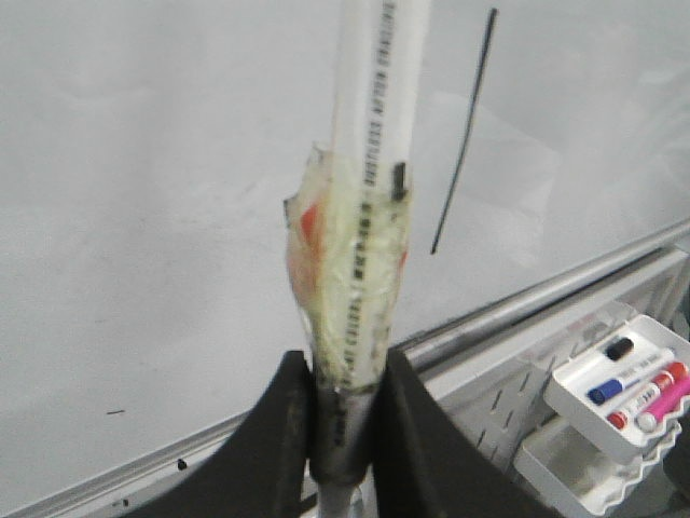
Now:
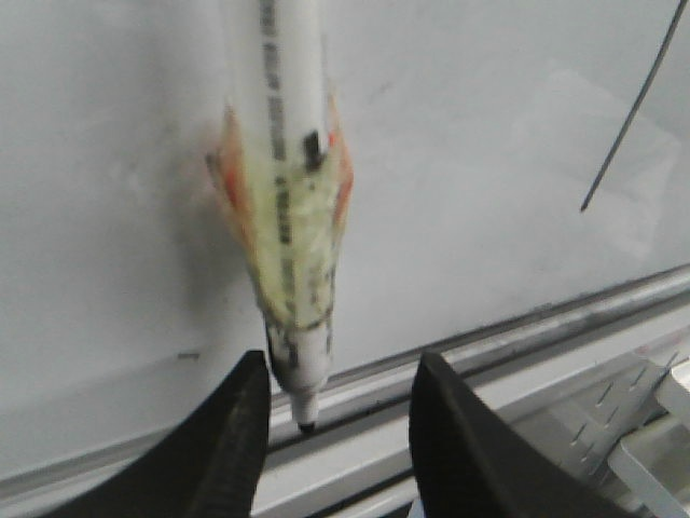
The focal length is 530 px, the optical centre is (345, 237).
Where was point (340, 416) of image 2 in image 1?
hidden
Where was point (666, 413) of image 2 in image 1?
[556, 414]
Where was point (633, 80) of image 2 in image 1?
[453, 157]
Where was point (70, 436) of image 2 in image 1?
[17, 485]
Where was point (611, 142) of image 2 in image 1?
[447, 202]
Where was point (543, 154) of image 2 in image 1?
hidden
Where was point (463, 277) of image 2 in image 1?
hidden
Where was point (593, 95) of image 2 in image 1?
[423, 171]
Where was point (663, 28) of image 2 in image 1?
[469, 119]
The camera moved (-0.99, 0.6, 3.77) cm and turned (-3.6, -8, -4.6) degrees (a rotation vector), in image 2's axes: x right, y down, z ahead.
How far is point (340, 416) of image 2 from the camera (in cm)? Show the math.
Same point in image 1: hidden, so can't triangulate
Depth by eye ≈ 16.5 cm
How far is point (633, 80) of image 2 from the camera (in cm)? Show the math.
Same point in image 1: (453, 157)
Lens distortion: small
Corrected for the turn = (453, 157) rotated by (3.6, 8, 4.6) degrees = (542, 131)
Disparity in x = 542 − 633 = -91 px
Pixels from centre = 542 − 345 = 197 px
Depth = (focal length × move right − pixels from centre × move ahead) / disparity = (530 × (-0.99) − 197 × 3.77) / (-91) = (-524.7 − 742.69) / (-91) = -1267.39 / (-91) = 13.9 cm
